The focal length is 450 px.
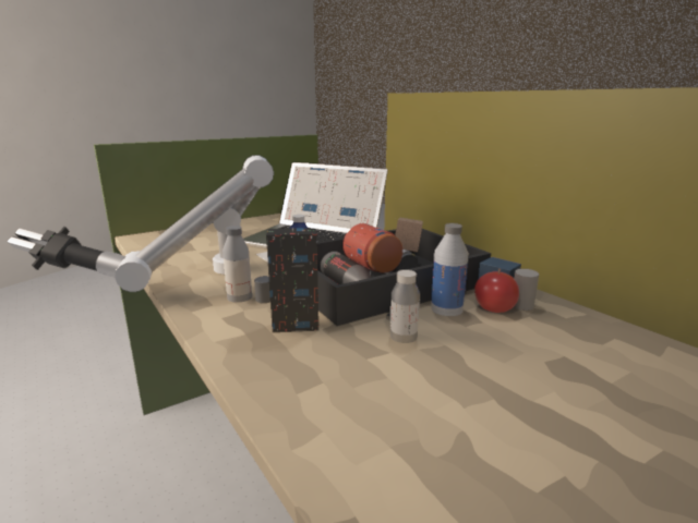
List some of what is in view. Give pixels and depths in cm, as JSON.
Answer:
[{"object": "laptop", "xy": [329, 199], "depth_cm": 139.8}, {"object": "box", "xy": [292, 279], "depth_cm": 76.5}, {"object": "bottle", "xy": [237, 266], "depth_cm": 89.0}, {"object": "cylinder", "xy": [526, 288], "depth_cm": 86.7}]

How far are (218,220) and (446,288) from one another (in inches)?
20.62

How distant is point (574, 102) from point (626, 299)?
52.8cm

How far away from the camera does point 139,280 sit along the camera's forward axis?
0.878 m

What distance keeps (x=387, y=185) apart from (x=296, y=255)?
1204 millimetres

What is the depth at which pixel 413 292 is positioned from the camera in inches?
29.10

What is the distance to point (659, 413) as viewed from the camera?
592 mm

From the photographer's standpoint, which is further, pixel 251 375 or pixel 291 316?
pixel 291 316

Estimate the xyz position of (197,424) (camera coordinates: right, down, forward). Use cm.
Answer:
(-50.7, 54.7, 151.9)

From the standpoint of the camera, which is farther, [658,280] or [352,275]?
[658,280]

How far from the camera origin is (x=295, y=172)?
1.463 meters

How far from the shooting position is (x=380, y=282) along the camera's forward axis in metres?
0.837

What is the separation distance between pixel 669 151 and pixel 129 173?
140.2cm

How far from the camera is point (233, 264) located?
0.888 meters

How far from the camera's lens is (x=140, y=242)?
1.302 metres

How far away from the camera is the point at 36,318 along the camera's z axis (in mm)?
2253

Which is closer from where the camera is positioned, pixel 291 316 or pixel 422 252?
pixel 291 316

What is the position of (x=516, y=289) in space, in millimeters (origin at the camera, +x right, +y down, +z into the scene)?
(312, 52, 842)
